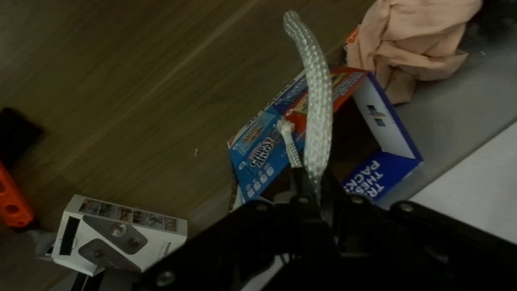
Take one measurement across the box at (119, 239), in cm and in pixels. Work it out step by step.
Real size ≈ 12.3 cm
Edges: (113, 267), (127, 207)
Apparent size = √((127 − 113)² + (267 − 207)²) = 62 px
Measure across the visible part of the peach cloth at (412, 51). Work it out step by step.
Real size ≈ 21.2 cm
Edges: (347, 51), (463, 51)
Apparent size = 463 − 347 = 116 px
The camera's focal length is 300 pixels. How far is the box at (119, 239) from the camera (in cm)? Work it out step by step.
Distance from the camera = focal length × real size / apparent size = 300 × 12.3 / 62 = 59.5 cm
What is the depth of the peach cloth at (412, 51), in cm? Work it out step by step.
Distance from the camera = focal length × real size / apparent size = 300 × 21.2 / 116 = 54.8 cm
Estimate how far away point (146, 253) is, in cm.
60.7
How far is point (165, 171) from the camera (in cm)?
61.1
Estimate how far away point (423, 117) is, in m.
0.58
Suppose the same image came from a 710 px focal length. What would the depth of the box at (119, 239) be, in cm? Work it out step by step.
Distance from the camera = focal length × real size / apparent size = 710 × 12.3 / 62 = 140.9 cm
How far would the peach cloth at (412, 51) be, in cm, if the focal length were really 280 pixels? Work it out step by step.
Distance from the camera = focal length × real size / apparent size = 280 × 21.2 / 116 = 51.2 cm
